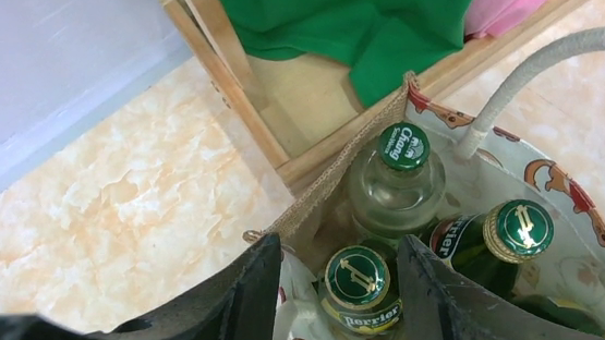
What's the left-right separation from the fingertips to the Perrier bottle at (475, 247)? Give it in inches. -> right 2.8 inches
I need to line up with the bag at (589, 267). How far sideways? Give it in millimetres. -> right 149 millimetres
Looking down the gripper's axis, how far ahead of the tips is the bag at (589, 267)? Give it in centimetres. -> 4.7 centimetres
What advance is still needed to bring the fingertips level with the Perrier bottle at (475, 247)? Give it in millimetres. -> 41 millimetres
